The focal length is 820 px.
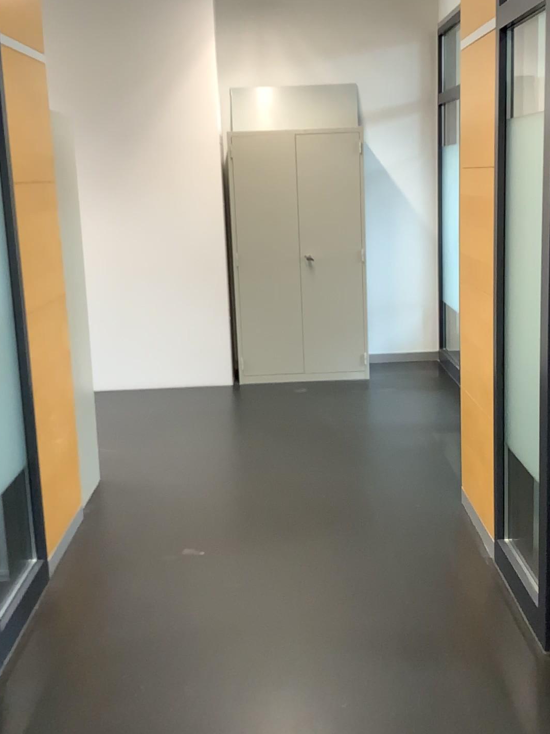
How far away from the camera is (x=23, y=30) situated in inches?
121

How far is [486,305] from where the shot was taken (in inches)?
128

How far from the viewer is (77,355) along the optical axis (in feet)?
13.3

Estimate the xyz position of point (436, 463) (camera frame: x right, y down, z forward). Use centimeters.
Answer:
(88, 52, 451)

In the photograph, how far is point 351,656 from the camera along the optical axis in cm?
278

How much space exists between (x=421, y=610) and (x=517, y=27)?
2.13 meters

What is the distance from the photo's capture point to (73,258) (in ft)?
13.2

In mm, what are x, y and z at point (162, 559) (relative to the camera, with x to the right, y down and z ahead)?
(-467, 799, 3516)

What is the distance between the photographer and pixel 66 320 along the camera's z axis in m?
3.86

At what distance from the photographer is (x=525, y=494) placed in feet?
9.96

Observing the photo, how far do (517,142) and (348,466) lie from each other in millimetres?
2150

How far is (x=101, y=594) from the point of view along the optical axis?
3.25 metres

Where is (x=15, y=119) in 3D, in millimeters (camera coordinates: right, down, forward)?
(-971, -926, 3053)

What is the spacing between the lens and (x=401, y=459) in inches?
181

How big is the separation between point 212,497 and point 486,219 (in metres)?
1.95

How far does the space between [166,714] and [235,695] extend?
0.22m
